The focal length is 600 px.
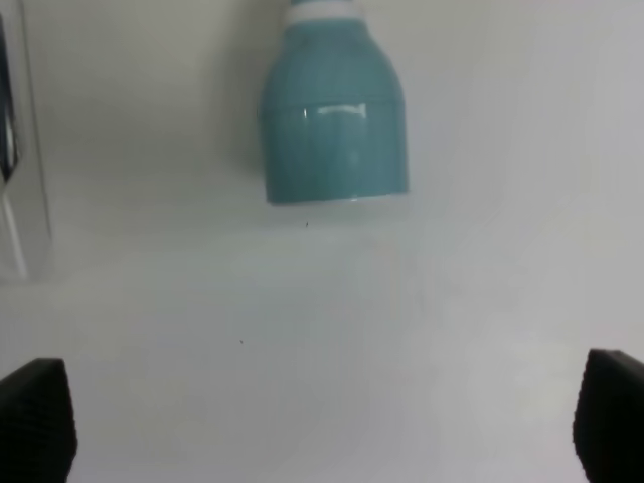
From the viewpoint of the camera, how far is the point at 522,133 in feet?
1.018

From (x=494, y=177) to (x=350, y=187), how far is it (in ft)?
0.392

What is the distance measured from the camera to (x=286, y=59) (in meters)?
0.227

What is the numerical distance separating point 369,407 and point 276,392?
0.164 feet

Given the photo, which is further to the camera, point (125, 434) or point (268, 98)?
point (125, 434)

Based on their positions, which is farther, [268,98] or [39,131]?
[39,131]

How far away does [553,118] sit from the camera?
0.310m

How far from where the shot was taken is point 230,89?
30.7cm

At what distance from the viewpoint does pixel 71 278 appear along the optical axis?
313mm

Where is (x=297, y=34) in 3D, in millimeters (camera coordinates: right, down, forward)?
(-8, -79, 227)

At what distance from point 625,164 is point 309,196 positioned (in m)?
0.184

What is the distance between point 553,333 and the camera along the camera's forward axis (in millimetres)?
319

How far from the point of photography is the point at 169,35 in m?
0.304

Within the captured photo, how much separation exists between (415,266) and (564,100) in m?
0.112

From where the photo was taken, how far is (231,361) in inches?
12.53

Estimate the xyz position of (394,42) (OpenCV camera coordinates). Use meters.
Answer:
(0.038, -0.102, 0.306)

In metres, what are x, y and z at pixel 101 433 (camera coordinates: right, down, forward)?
(-0.114, 0.098, 0.321)

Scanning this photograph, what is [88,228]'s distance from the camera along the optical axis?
311 millimetres

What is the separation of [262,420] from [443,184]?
155 mm

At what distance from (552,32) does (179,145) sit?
19.6 cm

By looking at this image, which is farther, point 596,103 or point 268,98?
point 596,103
